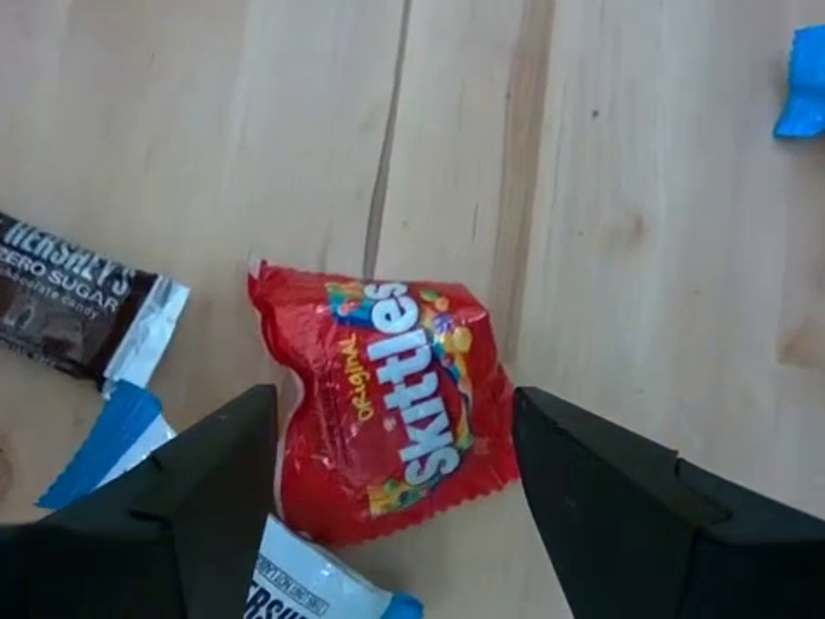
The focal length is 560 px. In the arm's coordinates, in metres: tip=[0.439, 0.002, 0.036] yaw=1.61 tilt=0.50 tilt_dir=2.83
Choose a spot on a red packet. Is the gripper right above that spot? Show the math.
Red packet: pixel (397, 448)
Where the gripper would land: (379, 406)
Gap right in the image ≈ 0.005 m
Gap up in the image ≈ -0.010 m
Image right, in the arm's axes = (cos(yaw), sin(yaw)) = (cos(1.61), sin(1.61)) = (-0.039, 0.999)
Image up, in the arm's axes = (-sin(yaw), cos(yaw)) = (-0.999, -0.039)
Move = gap right × image right + gap up × image up = 0.005 × (-0.039, 0.999) + (-0.010) × (-0.999, -0.039) = (0.010, 0.005) m
Goal = tip + move = (0.439, 0.002) + (0.010, 0.005) = (0.449, 0.007) m
Distance to move = √(0.010² + 0.005²) = 0.011 m
Lined up (within 0.02 m)? 0.011 < 0.02, so yes
